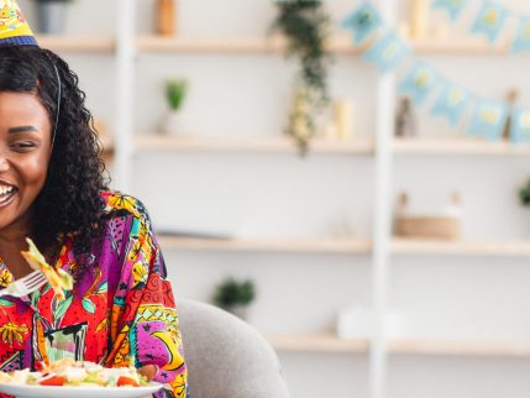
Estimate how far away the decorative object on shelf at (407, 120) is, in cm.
535.2
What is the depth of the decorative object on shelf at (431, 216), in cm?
524.6
